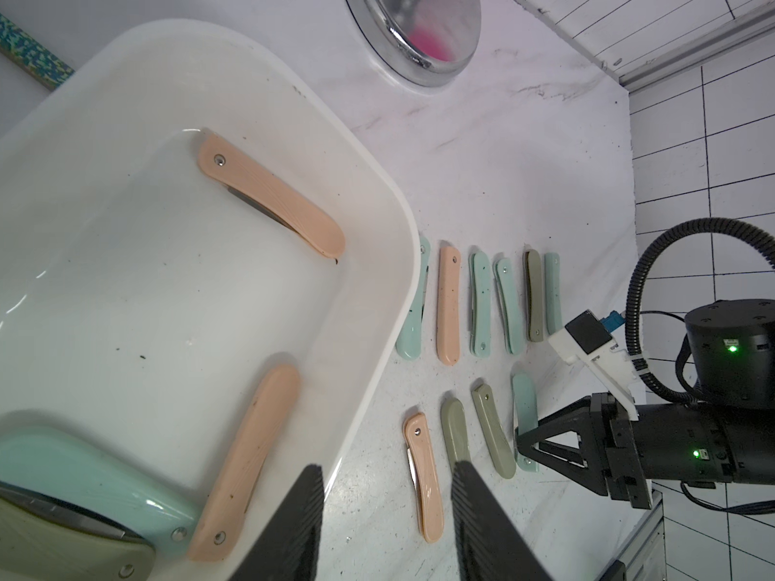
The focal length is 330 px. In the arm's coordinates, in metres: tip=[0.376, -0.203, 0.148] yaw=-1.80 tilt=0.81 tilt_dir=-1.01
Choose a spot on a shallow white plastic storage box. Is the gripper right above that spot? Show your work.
Shallow white plastic storage box: at (120, 311)
Spot straight below the gripper: (255, 398)
Gap right in the picture ≈ -0.063 m
Gap up in the picture ≈ 0.047 m
Picture right, in the arm's axes = (cos(yaw), sin(yaw)) = (cos(-1.80), sin(-1.80)) = (-0.227, -0.974)
Picture up, in the arm's axes = (-sin(yaw), cos(yaw)) = (0.974, -0.227)
Move = gap right * picture right + gap up * picture up = -0.063 * (-0.227, -0.974) + 0.047 * (0.974, -0.227) = (0.060, 0.051) m
Goal = tip + move = (0.376, -0.203) + (0.060, 0.051) = (0.436, -0.152) m
Length of the move = sqrt(0.060^2 + 0.051^2) = 0.079 m
Lined up (within 0.02 m)? 0.079 >= 0.02, so no
